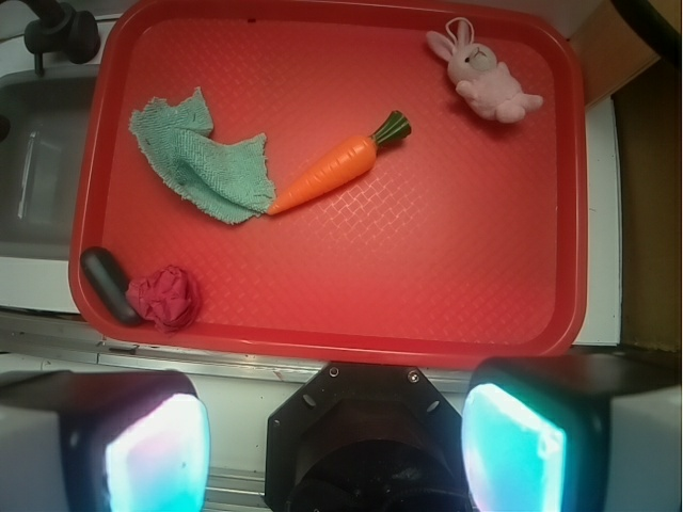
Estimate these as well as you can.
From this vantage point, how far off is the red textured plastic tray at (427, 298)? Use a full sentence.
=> In this image, the depth of the red textured plastic tray at (427, 298) is roughly 28.6 cm.
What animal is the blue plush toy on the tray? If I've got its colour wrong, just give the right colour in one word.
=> Pink
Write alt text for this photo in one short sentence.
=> A red tray beside a sink holds several small items, including a plush toy and a piece of cloth.
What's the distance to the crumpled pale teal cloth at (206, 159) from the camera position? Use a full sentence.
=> From the lens, the crumpled pale teal cloth at (206, 159) is about 27.2 cm away.
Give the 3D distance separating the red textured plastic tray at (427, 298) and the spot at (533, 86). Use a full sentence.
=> Going straight from the red textured plastic tray at (427, 298) to the spot at (533, 86) covers 21.1 cm.
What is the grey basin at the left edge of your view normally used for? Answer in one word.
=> Washing
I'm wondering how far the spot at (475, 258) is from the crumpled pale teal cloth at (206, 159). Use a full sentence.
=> As the crow flies, the crumpled pale teal cloth at (206, 159) to the spot at (475, 258) is 23.1 cm.
